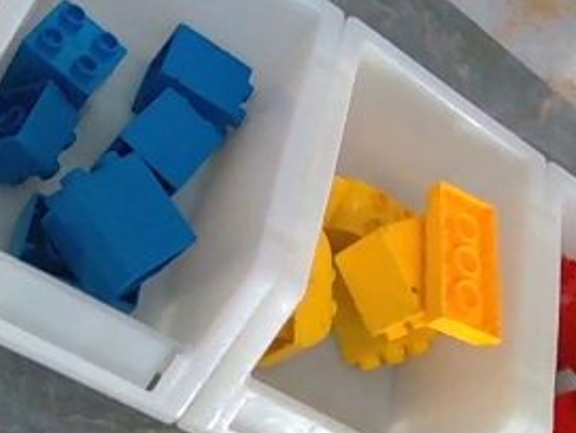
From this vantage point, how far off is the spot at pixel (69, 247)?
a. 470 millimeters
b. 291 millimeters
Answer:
b. 291 millimeters
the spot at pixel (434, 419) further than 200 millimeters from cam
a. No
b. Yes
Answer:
b. Yes
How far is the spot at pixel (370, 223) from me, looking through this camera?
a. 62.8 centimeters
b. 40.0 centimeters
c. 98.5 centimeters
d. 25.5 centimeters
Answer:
b. 40.0 centimeters
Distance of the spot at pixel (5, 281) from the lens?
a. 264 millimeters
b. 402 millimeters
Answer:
a. 264 millimeters
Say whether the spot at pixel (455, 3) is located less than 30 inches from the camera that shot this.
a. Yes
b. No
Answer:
a. Yes
